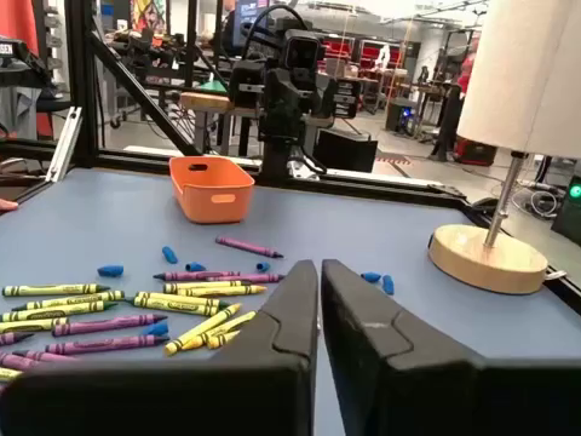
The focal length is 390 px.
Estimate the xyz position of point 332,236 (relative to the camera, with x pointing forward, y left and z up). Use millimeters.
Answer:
(572, -60, -27)

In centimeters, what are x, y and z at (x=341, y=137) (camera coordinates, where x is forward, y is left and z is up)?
(285.9, -37.1, 58.4)

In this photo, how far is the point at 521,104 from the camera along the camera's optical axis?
1.341 ft

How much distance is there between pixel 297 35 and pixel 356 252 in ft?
1.032

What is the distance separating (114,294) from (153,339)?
76mm

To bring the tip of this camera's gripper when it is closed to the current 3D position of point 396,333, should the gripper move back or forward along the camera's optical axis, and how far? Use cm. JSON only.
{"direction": "back", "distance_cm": 4.3}

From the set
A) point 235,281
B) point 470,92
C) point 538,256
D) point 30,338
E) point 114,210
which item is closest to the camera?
point 30,338

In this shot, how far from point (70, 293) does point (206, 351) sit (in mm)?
151

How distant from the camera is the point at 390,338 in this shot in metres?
0.065

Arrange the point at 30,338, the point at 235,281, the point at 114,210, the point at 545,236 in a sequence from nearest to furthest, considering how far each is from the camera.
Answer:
the point at 30,338 → the point at 235,281 → the point at 114,210 → the point at 545,236

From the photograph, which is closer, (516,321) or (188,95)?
(516,321)

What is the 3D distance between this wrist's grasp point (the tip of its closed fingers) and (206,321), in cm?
26.3

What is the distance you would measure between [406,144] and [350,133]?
7.277 ft

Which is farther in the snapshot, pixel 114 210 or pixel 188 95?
pixel 188 95

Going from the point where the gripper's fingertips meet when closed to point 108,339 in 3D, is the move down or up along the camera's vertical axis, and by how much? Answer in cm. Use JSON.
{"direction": "down", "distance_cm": 8.2}

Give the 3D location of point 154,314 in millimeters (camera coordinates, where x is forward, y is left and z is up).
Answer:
(357, 125, -88)

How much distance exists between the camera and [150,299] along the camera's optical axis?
366 millimetres

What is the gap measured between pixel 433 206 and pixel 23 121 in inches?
94.97

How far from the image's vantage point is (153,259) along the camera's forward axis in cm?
44.6

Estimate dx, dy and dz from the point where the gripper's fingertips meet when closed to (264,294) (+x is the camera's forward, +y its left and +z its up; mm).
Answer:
(302, 35, -62)

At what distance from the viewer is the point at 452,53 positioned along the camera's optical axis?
4.797 metres

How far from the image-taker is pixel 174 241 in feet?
1.624

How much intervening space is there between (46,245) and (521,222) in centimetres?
402.0

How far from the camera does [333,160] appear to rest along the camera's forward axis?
113.68 inches

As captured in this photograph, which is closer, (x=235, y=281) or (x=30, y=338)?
(x=30, y=338)

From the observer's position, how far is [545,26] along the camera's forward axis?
38.2 centimetres

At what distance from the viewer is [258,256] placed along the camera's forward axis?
1.600ft
